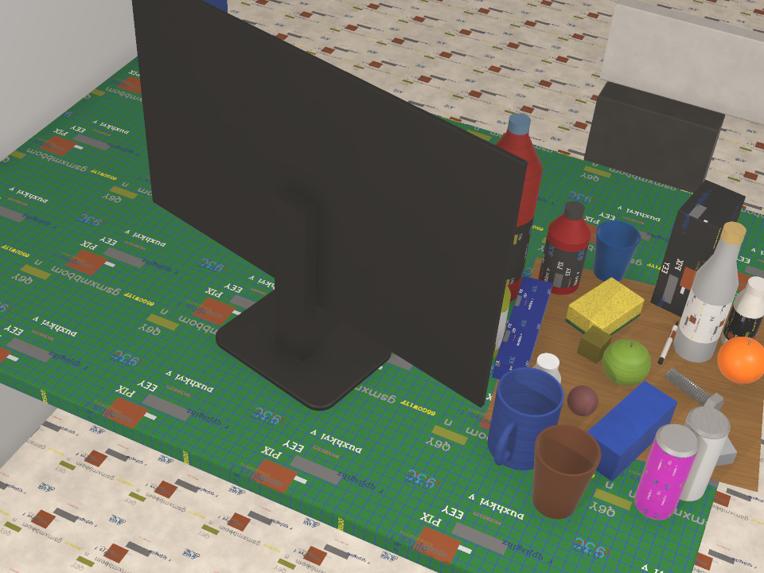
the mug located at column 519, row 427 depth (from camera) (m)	1.41
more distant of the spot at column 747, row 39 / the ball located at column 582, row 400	spot at column 747, row 39
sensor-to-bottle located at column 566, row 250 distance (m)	1.66
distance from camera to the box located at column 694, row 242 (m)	1.61
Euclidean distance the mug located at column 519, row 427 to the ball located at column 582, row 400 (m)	0.14
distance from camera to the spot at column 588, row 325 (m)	1.64
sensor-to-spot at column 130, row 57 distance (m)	2.16
